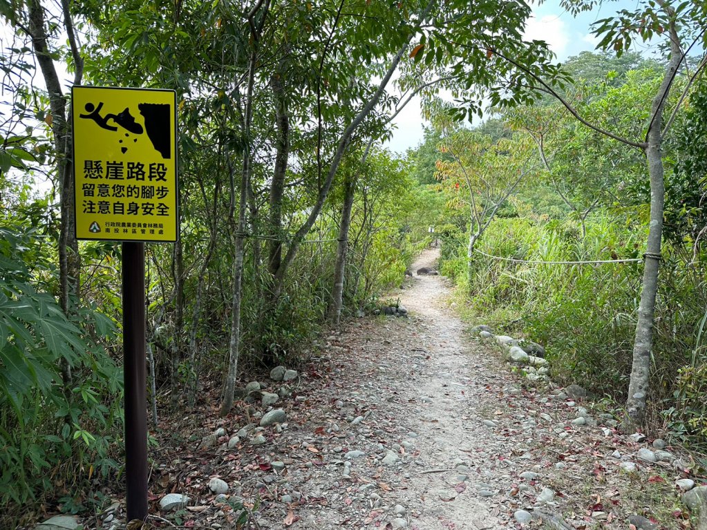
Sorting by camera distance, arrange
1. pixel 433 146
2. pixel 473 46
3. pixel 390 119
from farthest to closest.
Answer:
pixel 433 146, pixel 390 119, pixel 473 46

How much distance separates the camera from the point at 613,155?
580 cm

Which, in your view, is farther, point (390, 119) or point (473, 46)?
point (390, 119)

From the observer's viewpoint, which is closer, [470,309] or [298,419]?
[298,419]

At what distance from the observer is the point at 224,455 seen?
290 cm

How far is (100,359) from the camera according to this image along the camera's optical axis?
2265 mm

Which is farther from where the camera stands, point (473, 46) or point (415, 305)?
point (415, 305)

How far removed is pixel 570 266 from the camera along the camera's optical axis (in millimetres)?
6005

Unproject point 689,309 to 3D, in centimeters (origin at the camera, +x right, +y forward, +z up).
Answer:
(266, 329, -35)

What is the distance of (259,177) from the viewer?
4.10m

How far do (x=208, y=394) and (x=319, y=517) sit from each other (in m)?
1.86

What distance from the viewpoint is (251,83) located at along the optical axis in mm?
2839

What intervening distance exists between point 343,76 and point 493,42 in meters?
1.21

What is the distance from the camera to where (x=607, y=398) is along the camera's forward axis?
3647 millimetres

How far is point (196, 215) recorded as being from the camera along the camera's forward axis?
3198 millimetres

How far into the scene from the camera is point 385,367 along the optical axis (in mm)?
4937

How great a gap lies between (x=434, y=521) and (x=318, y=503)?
671mm

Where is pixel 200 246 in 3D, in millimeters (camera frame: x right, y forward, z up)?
(-1213, 3311, 148)

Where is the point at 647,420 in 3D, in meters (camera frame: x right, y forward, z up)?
(2.24, 3.17, -1.18)

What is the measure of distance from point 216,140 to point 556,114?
7259mm

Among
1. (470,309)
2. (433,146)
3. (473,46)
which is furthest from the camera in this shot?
(433,146)

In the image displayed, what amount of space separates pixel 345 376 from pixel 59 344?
328cm

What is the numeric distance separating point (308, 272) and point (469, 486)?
395cm
